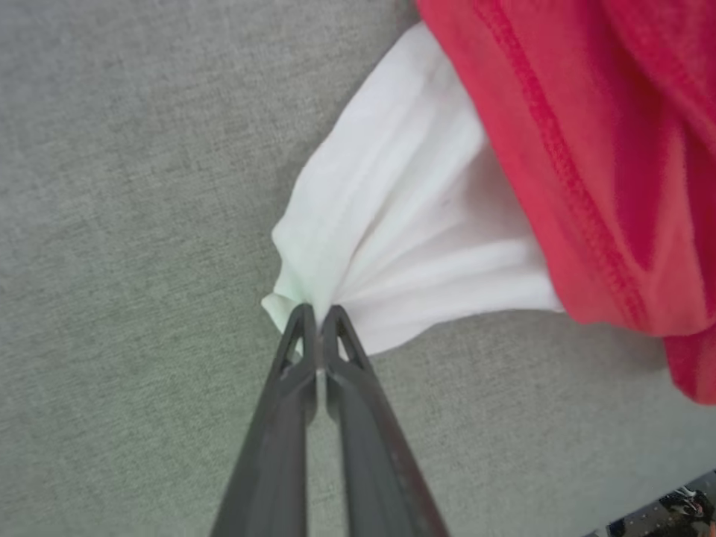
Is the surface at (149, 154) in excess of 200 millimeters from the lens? No
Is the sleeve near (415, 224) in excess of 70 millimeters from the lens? Yes
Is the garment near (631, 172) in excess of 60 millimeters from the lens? Yes
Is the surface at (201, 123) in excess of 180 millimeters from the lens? No
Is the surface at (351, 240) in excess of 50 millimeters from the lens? Yes
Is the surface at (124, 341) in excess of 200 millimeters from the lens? No
